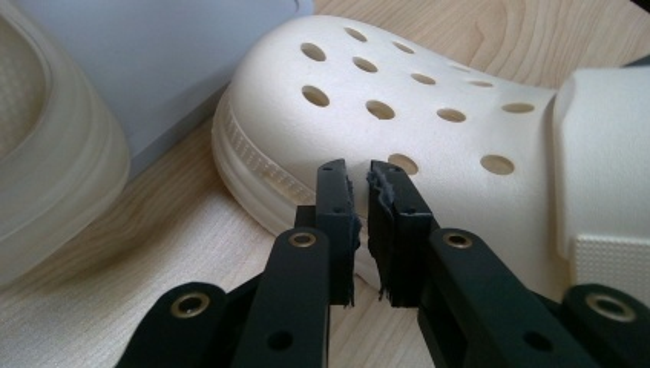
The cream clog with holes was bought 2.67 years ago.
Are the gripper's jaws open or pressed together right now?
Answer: They are slightly open, with a narrow gap between them.
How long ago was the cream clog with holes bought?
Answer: 2.67 years ago
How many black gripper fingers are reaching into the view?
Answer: Two
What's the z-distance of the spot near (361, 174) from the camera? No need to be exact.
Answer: The depth is 0.10 metres.
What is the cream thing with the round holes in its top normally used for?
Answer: It is a clog-style shoe, worn on the foot.
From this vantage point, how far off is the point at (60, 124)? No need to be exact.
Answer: 0.09 metres from the camera.
